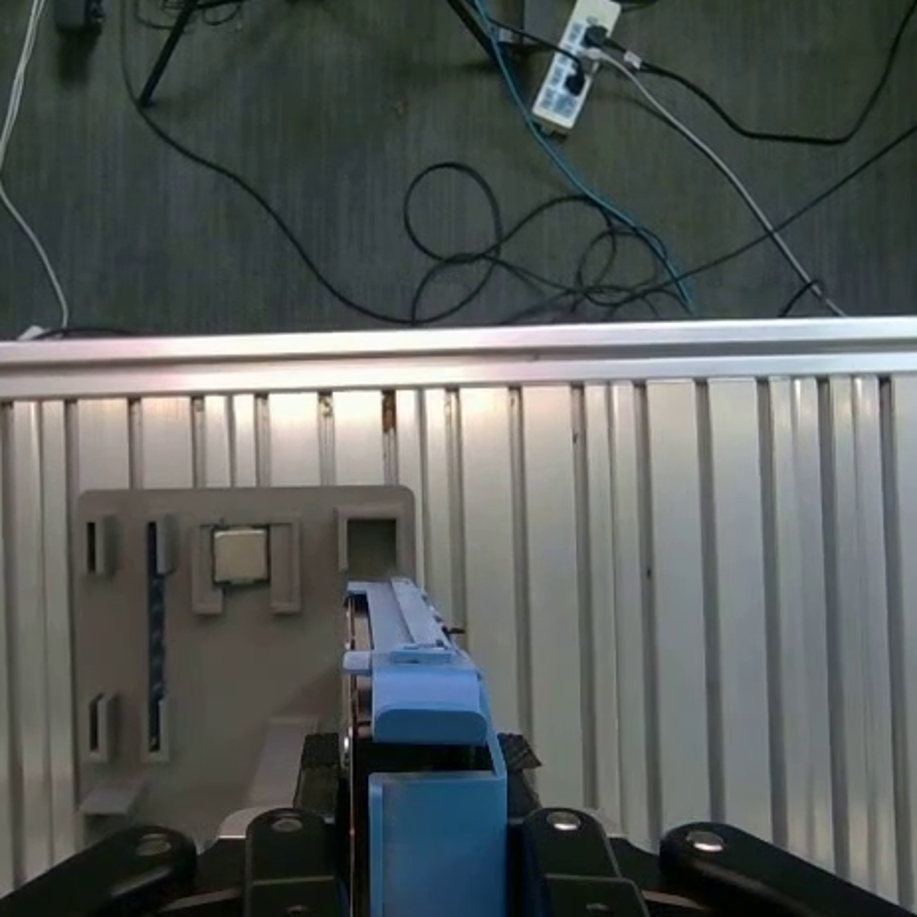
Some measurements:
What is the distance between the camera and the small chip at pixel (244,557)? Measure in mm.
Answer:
It's roughly 475 millimeters from the lens.
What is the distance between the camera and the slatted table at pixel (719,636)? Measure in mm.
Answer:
It's roughly 496 millimeters from the lens.
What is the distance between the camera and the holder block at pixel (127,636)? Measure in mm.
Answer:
It's roughly 481 millimeters from the lens.
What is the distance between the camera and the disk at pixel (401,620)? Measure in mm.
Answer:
It's roughly 182 millimeters from the lens.
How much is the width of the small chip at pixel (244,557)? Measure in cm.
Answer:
Close to 3.3 centimeters.
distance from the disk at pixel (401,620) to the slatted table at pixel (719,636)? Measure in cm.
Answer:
Just about 39.0 centimeters.
